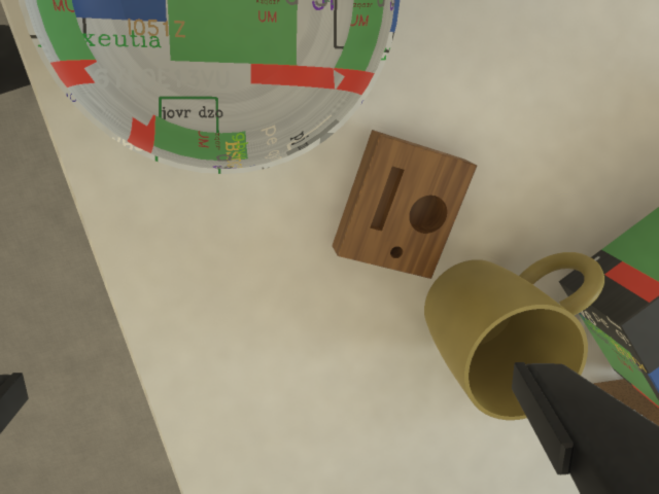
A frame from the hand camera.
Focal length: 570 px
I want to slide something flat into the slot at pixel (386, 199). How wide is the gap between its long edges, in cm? 0.7
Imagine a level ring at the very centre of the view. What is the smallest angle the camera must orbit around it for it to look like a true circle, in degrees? 24
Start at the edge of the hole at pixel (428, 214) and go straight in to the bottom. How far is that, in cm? 1.6
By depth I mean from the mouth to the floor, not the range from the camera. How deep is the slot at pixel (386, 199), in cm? 0.7
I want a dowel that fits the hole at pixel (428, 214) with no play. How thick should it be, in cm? 2.3
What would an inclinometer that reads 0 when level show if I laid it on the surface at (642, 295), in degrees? 90
